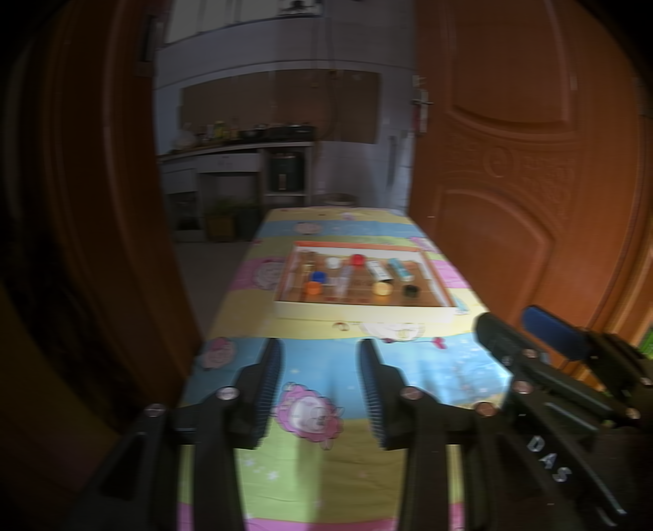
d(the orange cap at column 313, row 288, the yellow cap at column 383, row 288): 13 centimeters
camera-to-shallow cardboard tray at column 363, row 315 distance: 39 centimeters
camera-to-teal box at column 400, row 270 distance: 51 centimeters
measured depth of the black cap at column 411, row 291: 44 centimeters
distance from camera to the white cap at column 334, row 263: 53 centimeters
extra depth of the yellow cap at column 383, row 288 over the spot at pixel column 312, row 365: 13 centimeters
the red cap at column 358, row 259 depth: 55 centimeters
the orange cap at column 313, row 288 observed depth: 45 centimeters
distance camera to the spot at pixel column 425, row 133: 78 centimeters
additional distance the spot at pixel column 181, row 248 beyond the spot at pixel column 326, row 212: 96 centimeters
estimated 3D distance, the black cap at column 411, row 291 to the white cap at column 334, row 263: 18 centimeters
